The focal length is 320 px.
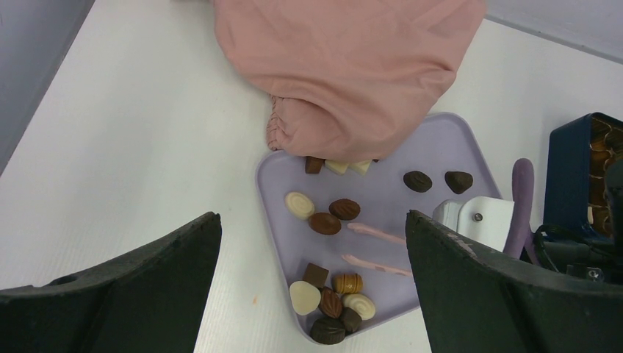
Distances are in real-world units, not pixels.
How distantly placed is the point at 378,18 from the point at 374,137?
189mm

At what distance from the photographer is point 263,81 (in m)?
0.36

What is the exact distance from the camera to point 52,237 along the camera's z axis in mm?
316

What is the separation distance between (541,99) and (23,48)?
706 millimetres

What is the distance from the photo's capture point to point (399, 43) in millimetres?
419

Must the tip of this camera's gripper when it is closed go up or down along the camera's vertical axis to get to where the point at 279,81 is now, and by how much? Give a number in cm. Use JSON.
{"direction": "up", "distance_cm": 12.8}

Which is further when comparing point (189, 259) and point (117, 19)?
point (117, 19)

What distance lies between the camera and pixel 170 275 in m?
0.10

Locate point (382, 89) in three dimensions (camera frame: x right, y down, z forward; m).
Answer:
(0.076, -0.101, 0.365)

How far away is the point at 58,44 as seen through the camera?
1.282 feet

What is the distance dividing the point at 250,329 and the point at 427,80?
0.36 meters

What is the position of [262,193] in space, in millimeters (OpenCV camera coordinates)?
(-62, 19, 368)

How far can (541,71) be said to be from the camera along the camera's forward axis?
20.50 inches

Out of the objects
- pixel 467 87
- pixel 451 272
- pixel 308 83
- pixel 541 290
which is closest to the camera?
pixel 541 290

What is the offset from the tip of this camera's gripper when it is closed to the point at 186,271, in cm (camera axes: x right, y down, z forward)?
(-4.2, 1.3, -4.2)

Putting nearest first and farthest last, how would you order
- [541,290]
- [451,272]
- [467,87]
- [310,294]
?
1. [541,290]
2. [451,272]
3. [310,294]
4. [467,87]

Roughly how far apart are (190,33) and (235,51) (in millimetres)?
103

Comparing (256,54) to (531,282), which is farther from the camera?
(256,54)

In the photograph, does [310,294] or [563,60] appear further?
[563,60]

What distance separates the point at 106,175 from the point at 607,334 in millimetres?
402

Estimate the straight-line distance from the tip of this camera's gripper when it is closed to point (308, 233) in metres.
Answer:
0.22

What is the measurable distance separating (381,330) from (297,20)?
369 millimetres

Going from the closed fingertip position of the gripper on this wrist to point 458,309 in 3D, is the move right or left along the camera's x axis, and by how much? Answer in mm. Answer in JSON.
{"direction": "right", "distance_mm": 44}

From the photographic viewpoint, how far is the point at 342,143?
34.5cm

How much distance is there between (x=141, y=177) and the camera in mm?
349

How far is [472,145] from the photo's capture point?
0.44m

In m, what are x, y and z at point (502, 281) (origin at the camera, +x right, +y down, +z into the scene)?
(0.043, 0.024, 0.072)
